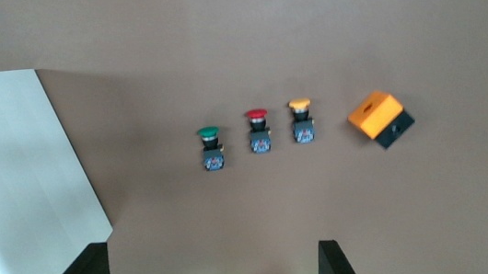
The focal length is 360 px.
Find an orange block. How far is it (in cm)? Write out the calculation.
Pixel: (380, 108)
Opposite edges: (360, 129), (392, 97)
Apparent size = √((392 − 360)² + (129 − 97)²) = 45 px
True size ≈ 7.4 cm
Distance = focal length × true size / apparent size = 360 × 7.4 / 45 = 59.2 cm
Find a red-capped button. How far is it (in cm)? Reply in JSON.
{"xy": [254, 114], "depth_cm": 64.4}
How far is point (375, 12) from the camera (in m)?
0.635
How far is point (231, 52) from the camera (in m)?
0.652
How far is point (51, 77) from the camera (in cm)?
66.5
